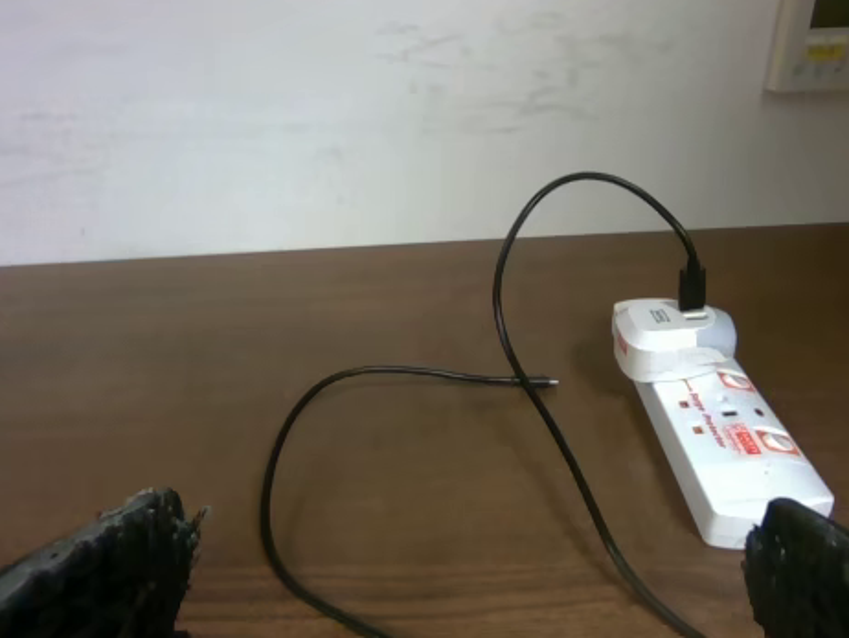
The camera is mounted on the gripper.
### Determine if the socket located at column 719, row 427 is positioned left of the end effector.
no

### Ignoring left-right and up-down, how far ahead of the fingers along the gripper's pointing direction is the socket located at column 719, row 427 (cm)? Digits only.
19.7

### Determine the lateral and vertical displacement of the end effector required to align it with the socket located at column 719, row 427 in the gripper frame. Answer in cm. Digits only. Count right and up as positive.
[13.2, -12.5]

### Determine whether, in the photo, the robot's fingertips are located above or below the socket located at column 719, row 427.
below

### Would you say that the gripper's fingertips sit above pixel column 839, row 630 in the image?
yes

